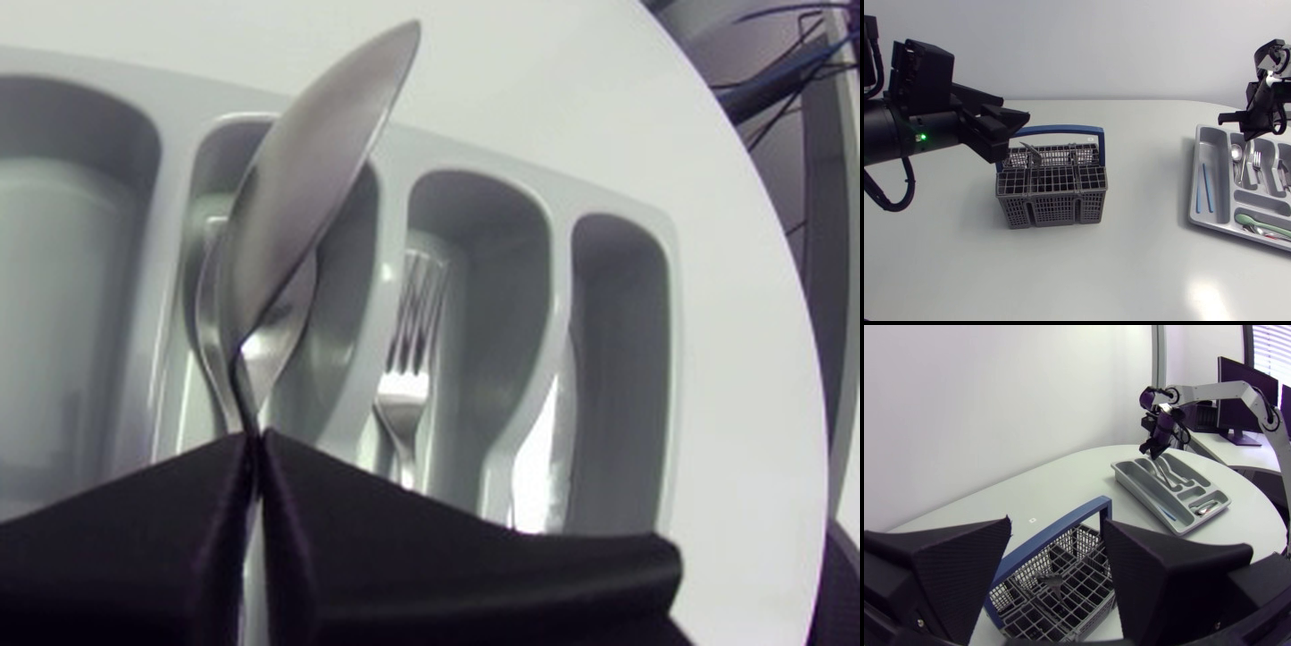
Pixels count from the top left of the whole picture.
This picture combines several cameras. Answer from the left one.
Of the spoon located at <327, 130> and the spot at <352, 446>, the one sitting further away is the spot at <352, 446>.
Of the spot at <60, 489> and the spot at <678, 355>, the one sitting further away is the spot at <678, 355>.
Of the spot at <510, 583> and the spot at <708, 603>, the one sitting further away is the spot at <708, 603>.
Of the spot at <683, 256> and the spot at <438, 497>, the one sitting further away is the spot at <683, 256>.
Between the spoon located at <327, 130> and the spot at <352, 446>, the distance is 128 mm.
